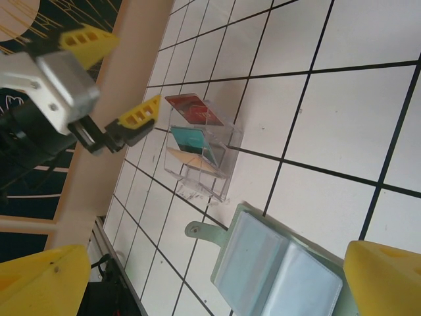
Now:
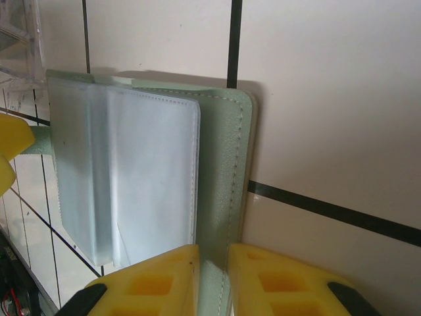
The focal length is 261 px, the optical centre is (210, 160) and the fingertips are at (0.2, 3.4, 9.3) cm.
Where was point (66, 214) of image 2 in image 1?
[226, 287]
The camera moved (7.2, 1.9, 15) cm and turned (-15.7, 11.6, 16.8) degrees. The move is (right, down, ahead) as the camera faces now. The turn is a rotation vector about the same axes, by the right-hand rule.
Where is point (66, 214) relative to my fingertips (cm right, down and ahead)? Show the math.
Same point in image 1: (226, 287)
Lens distortion: small
Corrected for the turn = (226, 287) rotated by (15.7, -11.6, -16.8) degrees = (197, 206)
Disparity in x = 197 - 66 = 131 px
Pixels from centre = 197 - 210 = -13 px
Depth = (focal length * move right - pixels from centre * move ahead) / disparity = (261 * 7.2 - (-13) * 15) / 131 = (1879.2 - (-195)) / 131 = 2074.2 / 131 = 15.8 cm
Right of the camera = (x - centre x) * depth / focal length = (66 - 210) * 15.8 / 261 = -8.7 cm
Down from the camera = (y - centre y) * depth / focal length = (214 - 160) * 15.8 / 261 = 3.3 cm
From the fingertips = (right, down, depth) - fingertips = (-8.7, 3.3, 15.8) - (0.2, 3.4, 9.3) = (-8.9, -0.1, 6.5) cm
If I closed now, would that point be between the fingertips? no
